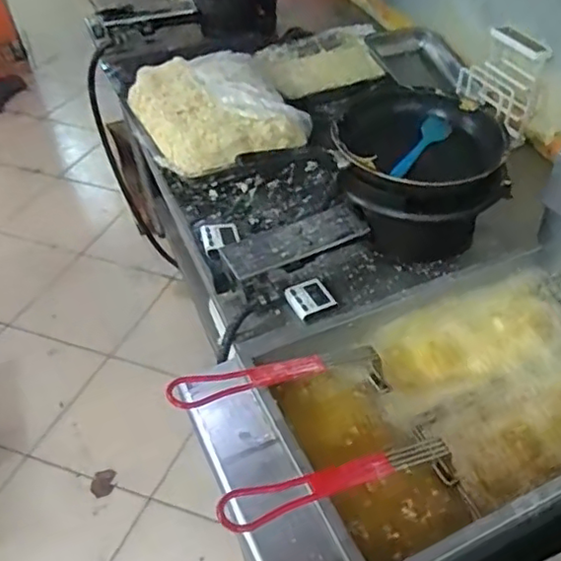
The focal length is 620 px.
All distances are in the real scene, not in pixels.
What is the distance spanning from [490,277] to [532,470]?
0.341 meters

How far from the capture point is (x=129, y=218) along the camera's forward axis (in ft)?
8.494

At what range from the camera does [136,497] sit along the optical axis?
1.688 meters

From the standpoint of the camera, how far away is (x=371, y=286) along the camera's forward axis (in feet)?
3.500

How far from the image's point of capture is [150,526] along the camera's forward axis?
5.292ft

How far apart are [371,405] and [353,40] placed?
112.5cm

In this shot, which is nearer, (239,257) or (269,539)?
(269,539)

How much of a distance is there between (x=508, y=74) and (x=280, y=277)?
2.241ft

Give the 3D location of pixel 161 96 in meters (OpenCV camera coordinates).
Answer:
(-0.240, -0.383, 1.394)

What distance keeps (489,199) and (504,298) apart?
161 mm

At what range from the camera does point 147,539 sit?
1.591 meters

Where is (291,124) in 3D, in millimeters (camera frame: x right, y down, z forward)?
(32, -317, 1319)

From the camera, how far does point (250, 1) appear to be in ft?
5.640

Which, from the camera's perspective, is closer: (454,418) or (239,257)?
(454,418)

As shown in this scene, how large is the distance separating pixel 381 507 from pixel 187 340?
1.357 m

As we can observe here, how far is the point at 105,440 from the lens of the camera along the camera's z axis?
184.9 cm

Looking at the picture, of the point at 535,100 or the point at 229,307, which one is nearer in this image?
the point at 229,307

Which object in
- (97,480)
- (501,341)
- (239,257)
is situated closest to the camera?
(501,341)

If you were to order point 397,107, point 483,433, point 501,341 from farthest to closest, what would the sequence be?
1. point 397,107
2. point 501,341
3. point 483,433

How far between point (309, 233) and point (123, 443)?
1.076m

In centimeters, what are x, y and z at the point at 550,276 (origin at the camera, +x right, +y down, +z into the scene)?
(45.9, -0.7, 100.0)

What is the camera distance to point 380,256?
1119mm

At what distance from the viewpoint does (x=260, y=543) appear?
2.293 feet
